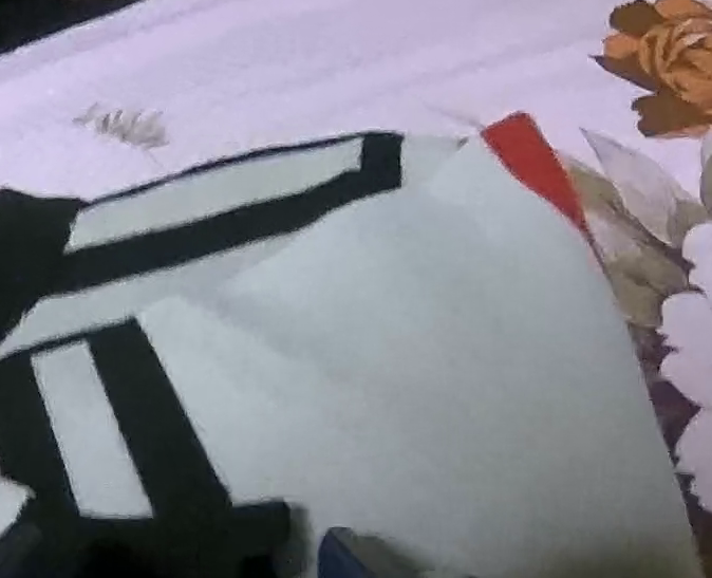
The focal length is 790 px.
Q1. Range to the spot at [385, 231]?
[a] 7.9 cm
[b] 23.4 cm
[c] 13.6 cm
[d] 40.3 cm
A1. b

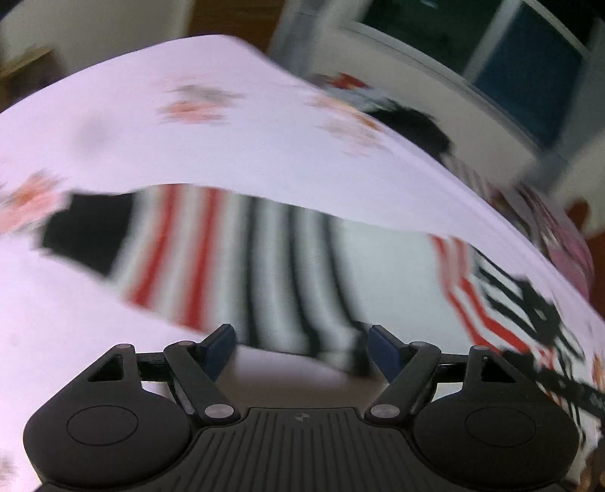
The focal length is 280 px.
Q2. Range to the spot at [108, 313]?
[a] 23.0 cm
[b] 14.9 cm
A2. b

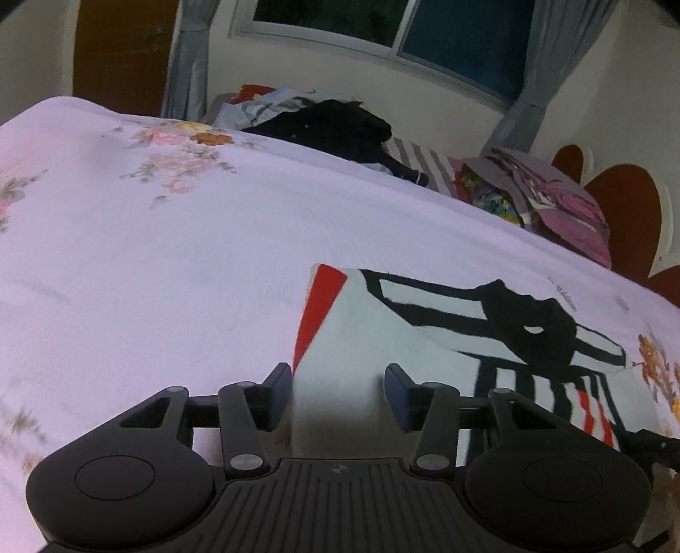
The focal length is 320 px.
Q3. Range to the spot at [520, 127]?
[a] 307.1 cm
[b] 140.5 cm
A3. b

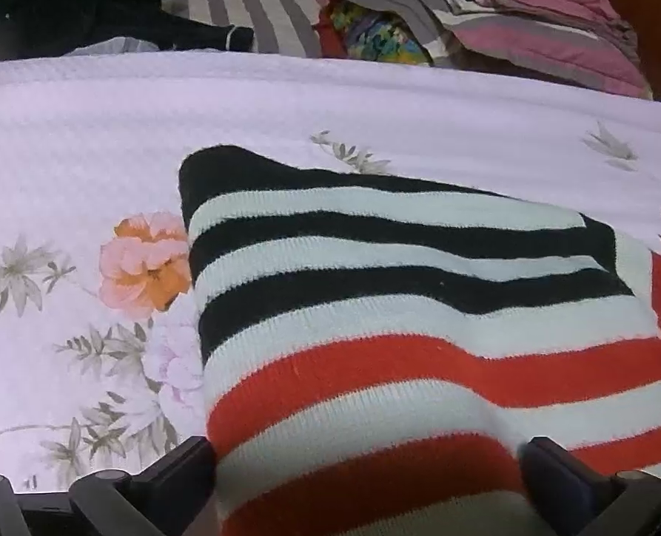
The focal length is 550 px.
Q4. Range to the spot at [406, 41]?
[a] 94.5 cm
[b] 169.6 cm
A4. a

